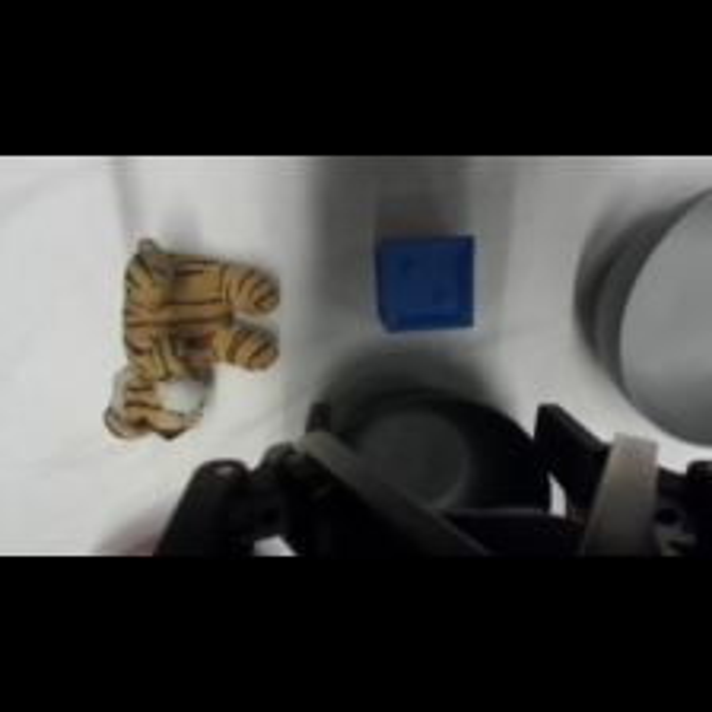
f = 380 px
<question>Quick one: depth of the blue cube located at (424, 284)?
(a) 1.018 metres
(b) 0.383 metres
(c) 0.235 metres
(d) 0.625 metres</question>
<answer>(c)</answer>
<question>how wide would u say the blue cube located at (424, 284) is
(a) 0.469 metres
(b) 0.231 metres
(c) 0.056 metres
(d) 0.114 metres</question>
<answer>(c)</answer>
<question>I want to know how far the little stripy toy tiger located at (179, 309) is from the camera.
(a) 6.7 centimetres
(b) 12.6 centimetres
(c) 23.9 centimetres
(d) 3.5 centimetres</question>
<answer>(c)</answer>
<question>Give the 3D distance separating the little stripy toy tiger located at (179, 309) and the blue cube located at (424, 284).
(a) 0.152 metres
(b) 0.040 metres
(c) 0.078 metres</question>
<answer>(a)</answer>
